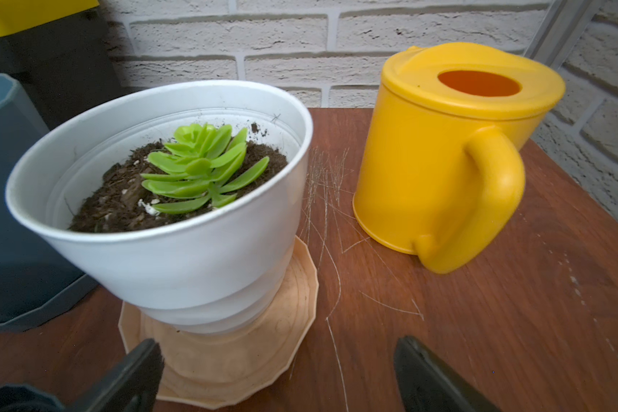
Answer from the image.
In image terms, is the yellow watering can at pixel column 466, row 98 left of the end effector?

No

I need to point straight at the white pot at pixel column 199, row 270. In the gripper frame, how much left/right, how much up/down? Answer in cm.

2.9 centimetres to the left and 3.3 centimetres up

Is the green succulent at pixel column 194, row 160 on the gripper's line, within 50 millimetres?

No

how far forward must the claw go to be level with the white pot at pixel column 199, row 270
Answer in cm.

Approximately 0.6 centimetres

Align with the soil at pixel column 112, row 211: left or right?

Left

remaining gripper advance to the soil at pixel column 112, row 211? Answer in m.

Approximately 0.043 metres

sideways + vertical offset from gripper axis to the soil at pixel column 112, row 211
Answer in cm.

8.2 centimetres to the left and 3.6 centimetres up

